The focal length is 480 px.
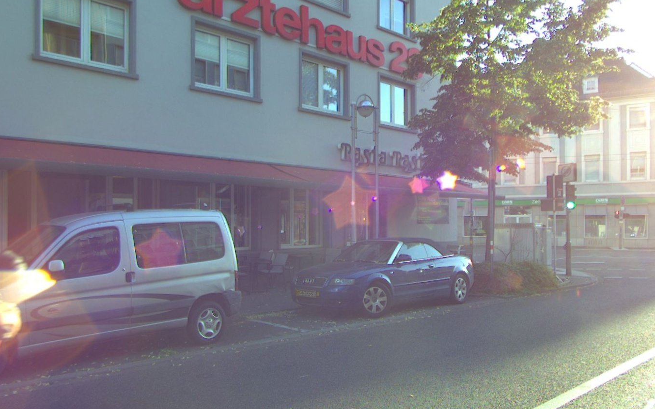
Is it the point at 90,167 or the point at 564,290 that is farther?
the point at 564,290

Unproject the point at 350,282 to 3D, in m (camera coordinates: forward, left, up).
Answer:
(8.17, -0.39, -1.28)

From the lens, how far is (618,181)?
39221 millimetres

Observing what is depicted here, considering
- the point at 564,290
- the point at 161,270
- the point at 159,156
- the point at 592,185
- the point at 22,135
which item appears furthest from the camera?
the point at 592,185

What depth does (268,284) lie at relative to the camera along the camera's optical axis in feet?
38.3

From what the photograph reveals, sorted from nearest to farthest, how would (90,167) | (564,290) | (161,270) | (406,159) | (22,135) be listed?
(161,270) < (90,167) < (22,135) < (564,290) < (406,159)

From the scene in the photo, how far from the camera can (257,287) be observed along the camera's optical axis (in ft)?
35.7

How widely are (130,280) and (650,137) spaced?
42744 millimetres

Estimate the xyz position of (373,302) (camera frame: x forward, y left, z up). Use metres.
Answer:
(8.44, -0.80, -1.66)

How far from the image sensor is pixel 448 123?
13587 millimetres

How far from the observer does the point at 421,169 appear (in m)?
14.2

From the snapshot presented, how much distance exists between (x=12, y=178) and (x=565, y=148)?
39559 mm

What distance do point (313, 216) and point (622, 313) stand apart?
7925 mm

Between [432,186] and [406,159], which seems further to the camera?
[406,159]

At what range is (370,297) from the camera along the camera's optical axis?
8381 mm

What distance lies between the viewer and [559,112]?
37.6ft

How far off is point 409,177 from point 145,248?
10.8 m

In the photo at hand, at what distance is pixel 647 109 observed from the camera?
38.7 meters

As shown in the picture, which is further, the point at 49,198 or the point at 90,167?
the point at 49,198

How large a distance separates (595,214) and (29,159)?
4612cm

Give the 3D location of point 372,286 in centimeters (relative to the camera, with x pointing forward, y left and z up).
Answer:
(887, -82, -146)

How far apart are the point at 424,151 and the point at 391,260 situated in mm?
5831

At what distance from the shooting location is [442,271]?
993 centimetres
